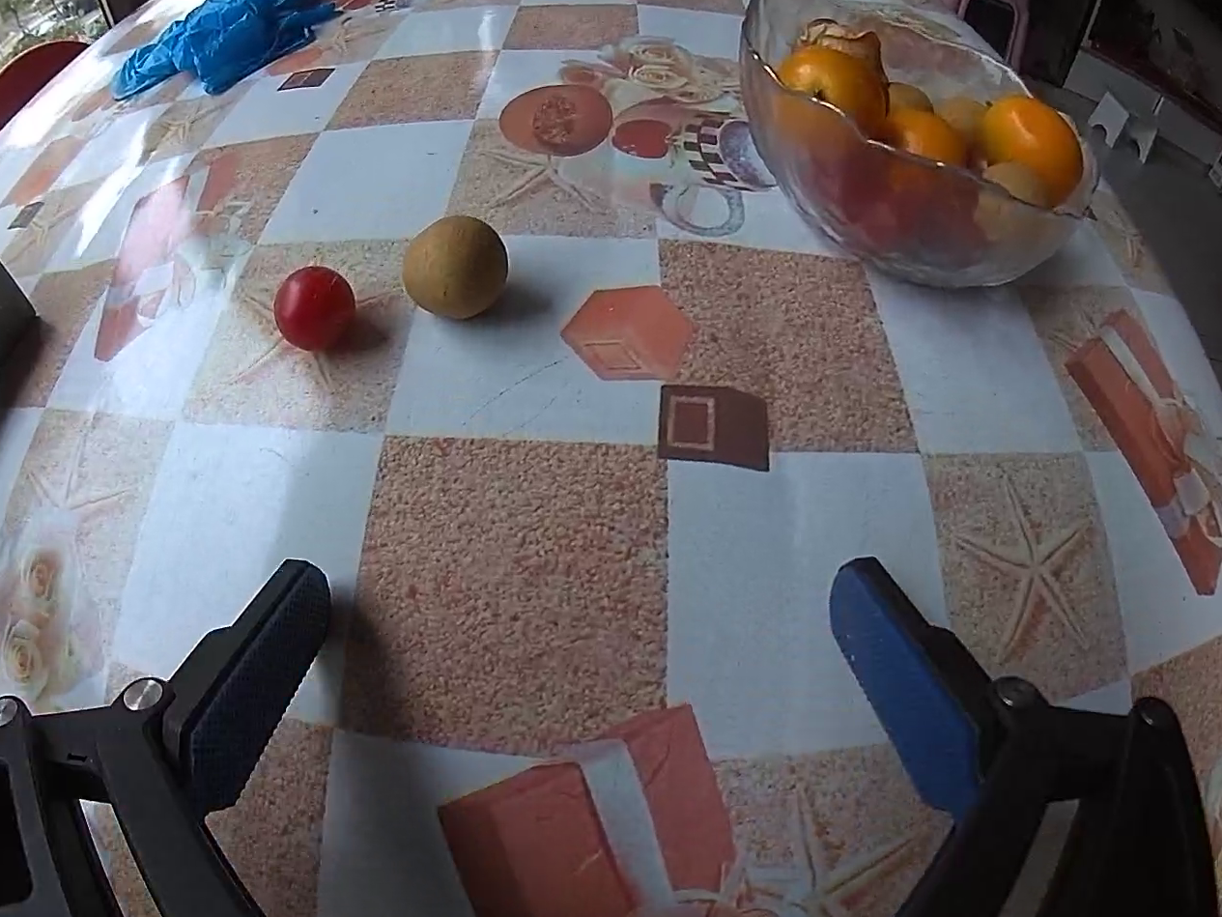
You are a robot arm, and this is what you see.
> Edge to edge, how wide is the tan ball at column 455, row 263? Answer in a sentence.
The tan ball at column 455, row 263 has a width of 1.0 in.
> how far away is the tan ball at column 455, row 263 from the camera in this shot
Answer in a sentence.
The estimated depth of the tan ball at column 455, row 263 from the camera is 5.2 in.
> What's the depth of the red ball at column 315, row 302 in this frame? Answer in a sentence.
The red ball at column 315, row 302 appears at a camera distance of 5.2 in.
